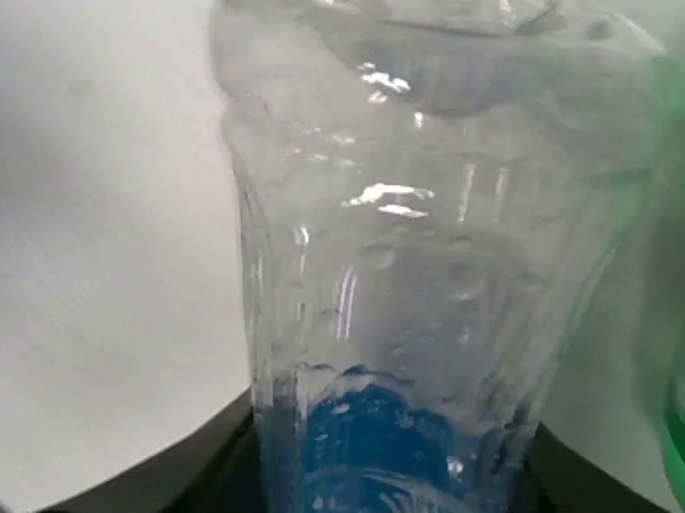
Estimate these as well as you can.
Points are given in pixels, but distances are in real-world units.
Could you work out the distance between the spot at pixel <223, 426> and the spot at pixel <437, 488>? A rough figure will do.
Answer: About 36 mm.
How far away from the viewer does the spot at pixel <603, 77> sit? A rough figure will do.
Answer: About 149 mm.
How far away from the viewer does the spot at pixel <660, 451> sit? A rough figure will do.
Answer: About 168 mm.
Estimate the camera's range to the spot at pixel <555, 264>. A rough figure will do.
Answer: About 167 mm.
Who is nearer to the camera, the spot at pixel <437, 488> or the spot at pixel <127, 268>?
Answer: The spot at pixel <437, 488>.
Tell me the distance from the viewpoint to the spot at pixel <223, 426>. A rough figure will do.
Answer: About 113 mm.
Compute the depth of the spot at pixel <386, 485> in camera coordinates. A rough figure will do.
Answer: About 109 mm.
